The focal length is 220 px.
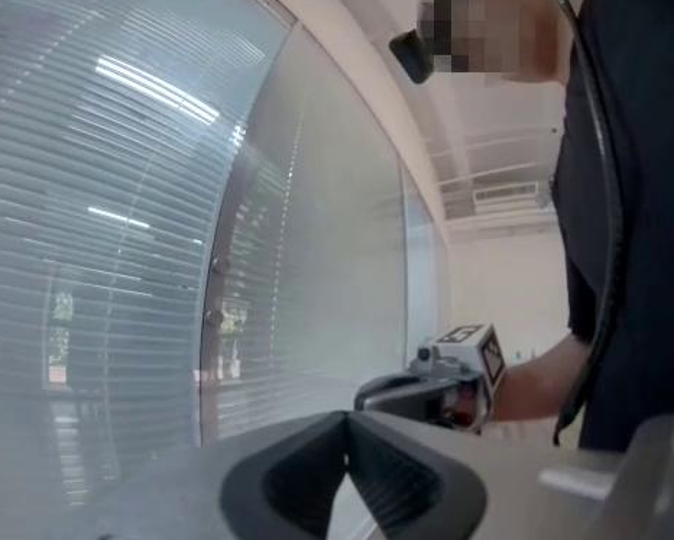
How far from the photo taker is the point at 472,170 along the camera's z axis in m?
2.720

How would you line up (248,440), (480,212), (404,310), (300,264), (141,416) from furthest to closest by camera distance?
(480,212) > (404,310) > (300,264) > (141,416) > (248,440)

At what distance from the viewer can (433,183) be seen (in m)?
2.685

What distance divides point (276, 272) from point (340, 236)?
311 millimetres

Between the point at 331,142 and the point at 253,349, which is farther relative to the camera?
the point at 331,142

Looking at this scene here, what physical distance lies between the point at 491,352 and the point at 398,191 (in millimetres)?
1328

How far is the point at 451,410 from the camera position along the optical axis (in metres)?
0.178

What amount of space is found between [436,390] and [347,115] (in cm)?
113.6

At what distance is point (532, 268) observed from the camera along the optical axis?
2.574 metres

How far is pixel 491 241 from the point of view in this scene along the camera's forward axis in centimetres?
306.1

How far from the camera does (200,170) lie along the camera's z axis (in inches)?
15.37

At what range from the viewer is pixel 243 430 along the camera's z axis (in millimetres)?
353

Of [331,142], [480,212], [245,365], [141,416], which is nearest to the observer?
[141,416]

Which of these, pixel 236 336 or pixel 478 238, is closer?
pixel 236 336

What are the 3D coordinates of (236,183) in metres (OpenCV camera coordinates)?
(-0.212, -0.191, 0.439)

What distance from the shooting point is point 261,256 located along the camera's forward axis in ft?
1.553

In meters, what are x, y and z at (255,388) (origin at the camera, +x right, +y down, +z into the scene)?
(-0.174, 0.248, 0.401)

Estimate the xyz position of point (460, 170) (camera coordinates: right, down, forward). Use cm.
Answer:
(170.7, -143.4, 277.2)

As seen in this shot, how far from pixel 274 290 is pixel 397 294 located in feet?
2.564

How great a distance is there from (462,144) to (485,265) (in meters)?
1.741

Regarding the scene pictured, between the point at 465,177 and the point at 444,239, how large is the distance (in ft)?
3.246

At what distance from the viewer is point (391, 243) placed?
44.71 inches

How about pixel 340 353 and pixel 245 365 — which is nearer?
pixel 245 365
